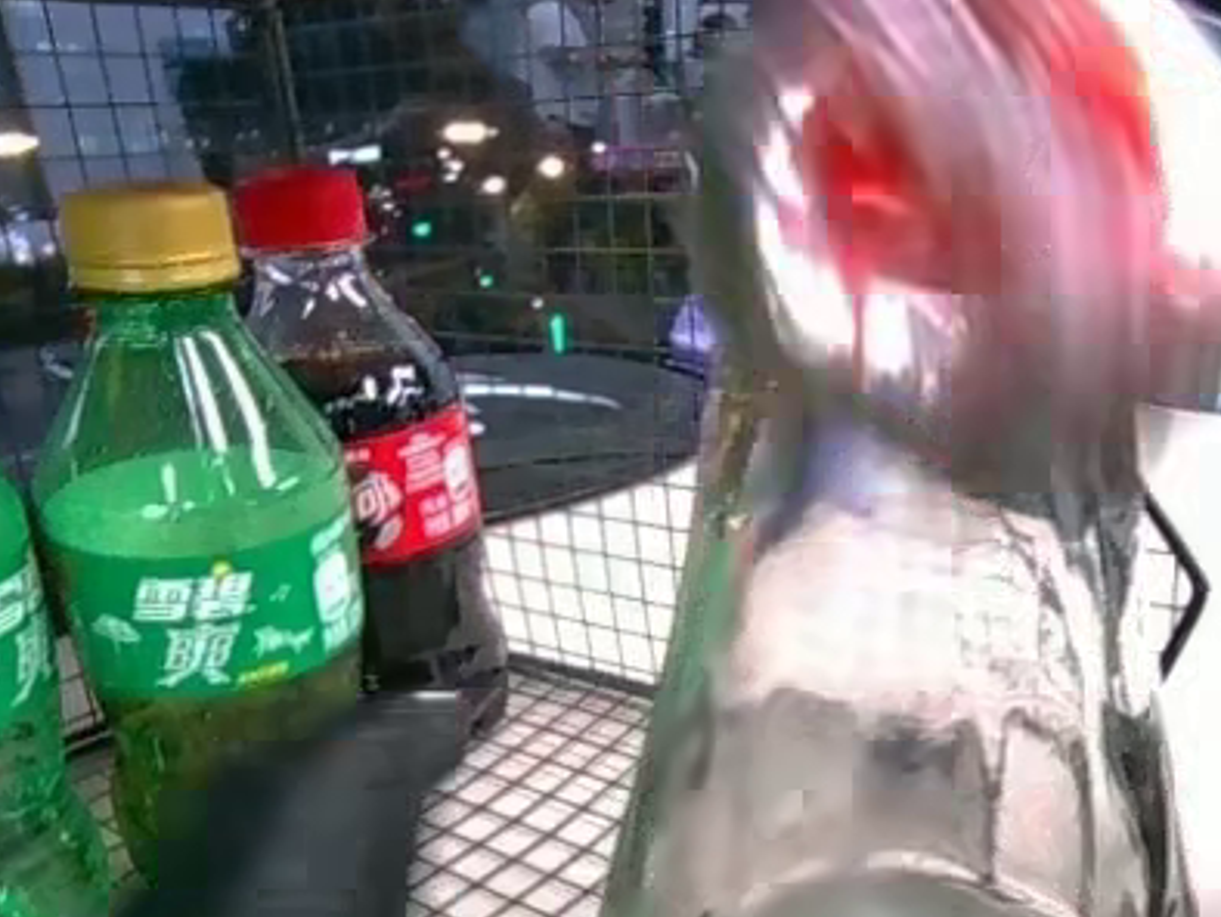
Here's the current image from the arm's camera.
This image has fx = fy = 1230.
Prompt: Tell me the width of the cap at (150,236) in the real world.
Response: 1.9 centimeters.

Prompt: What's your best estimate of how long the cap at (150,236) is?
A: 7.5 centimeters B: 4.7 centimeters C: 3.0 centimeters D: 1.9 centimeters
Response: C: 3.0 centimeters

